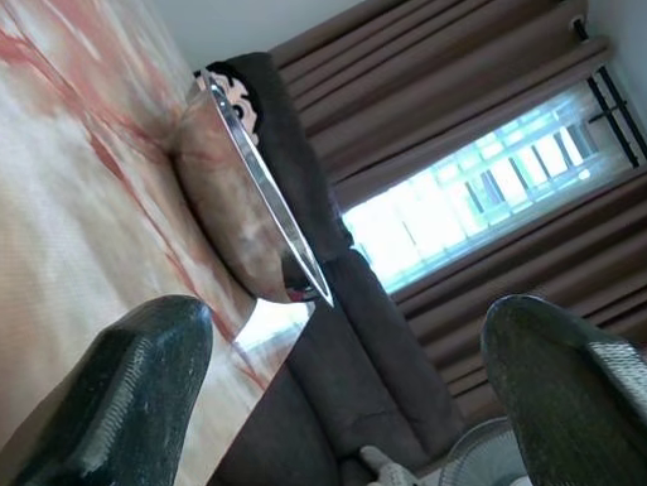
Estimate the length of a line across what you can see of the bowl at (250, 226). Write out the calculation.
Real size ~ 13.9 cm
Edge pixels: (185, 112), (294, 301)
Size in the image = sqrt((294 - 185)**2 + (301 - 112)**2) = 218 px
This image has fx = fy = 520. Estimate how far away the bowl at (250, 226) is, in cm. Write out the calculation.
Distance from the camera = focal length * real size / size in the image = 520 * 13.9 / 218 = 33.2 cm
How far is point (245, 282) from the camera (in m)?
0.342
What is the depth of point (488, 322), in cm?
10.2
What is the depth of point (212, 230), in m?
0.317
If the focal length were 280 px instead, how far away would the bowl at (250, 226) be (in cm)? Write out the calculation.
Distance from the camera = focal length * real size / size in the image = 280 * 13.9 / 218 = 17.9 cm
